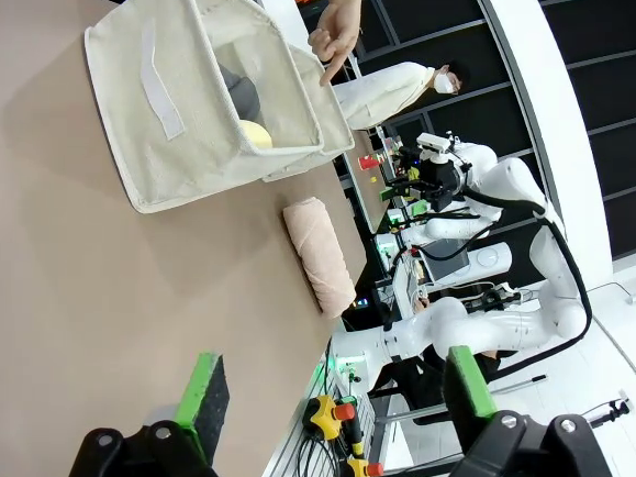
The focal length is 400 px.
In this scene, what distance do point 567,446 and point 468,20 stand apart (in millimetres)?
4639

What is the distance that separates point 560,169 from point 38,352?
4449 mm

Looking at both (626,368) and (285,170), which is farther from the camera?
(626,368)

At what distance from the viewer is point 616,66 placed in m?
3.115

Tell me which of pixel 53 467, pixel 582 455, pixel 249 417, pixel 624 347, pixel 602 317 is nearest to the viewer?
pixel 582 455

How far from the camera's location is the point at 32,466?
17.6 cm

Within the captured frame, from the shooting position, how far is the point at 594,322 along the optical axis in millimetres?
3144

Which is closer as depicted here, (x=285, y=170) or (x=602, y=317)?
(x=285, y=170)

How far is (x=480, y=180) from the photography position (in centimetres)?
87.3

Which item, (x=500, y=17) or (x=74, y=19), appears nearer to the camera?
(x=74, y=19)

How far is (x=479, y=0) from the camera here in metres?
3.551

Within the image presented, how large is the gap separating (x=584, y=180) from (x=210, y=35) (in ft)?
14.145

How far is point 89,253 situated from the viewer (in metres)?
0.292

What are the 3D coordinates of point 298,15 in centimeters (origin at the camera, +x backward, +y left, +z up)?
(-145.7, 8.6, 90.8)

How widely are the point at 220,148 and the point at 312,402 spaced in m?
0.708

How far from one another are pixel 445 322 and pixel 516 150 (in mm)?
3769

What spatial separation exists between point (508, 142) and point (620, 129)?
52.88 inches

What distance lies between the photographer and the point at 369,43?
162.37 inches

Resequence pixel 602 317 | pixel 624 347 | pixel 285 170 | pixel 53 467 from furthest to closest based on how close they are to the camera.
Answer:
pixel 602 317 → pixel 624 347 → pixel 285 170 → pixel 53 467

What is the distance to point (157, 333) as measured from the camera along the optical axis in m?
0.339

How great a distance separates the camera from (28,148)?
0.827 feet

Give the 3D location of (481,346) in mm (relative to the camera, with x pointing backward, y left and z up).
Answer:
(-921, -411, -271)

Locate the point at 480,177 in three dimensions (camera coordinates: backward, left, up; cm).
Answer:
(-87.5, -37.9, 14.5)
